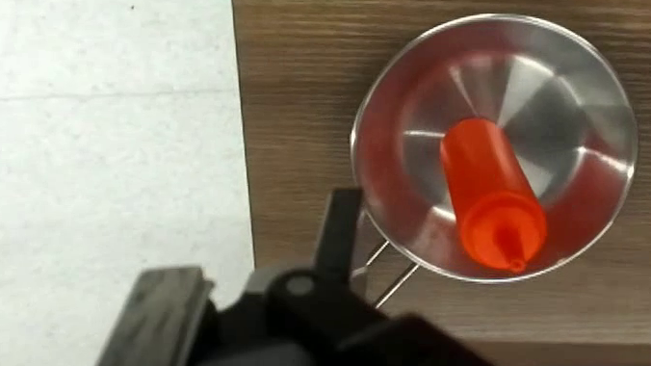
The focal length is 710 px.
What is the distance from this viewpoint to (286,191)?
384 mm

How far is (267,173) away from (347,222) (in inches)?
9.60

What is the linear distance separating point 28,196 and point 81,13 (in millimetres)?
323

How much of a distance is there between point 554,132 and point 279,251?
0.162m

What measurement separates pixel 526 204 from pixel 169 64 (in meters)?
0.902

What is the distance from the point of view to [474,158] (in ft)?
0.983

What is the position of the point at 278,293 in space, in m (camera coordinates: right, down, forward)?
(-0.007, 0.017, 0.116)

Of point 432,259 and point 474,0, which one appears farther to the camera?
point 432,259

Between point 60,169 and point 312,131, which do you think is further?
point 60,169

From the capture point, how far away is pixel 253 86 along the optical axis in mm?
364

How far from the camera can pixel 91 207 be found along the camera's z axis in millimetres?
1213

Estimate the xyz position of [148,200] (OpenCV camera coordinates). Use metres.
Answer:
(-0.278, 0.027, 1.196)

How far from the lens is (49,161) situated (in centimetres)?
118.7

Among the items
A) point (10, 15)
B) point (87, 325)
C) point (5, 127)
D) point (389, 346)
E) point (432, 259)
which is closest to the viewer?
point (389, 346)

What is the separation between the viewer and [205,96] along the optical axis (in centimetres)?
110.8

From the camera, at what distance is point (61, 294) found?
1.296 metres

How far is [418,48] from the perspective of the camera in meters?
0.322

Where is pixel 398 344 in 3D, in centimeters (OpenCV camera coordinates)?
(1.0, 2.1, 9.3)

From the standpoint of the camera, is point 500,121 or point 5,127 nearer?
point 500,121

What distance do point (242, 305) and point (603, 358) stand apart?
337mm

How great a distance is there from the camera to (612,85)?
0.310 metres

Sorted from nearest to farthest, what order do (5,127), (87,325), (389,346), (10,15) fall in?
(389,346) → (10,15) → (5,127) → (87,325)

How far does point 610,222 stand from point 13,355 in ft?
4.156
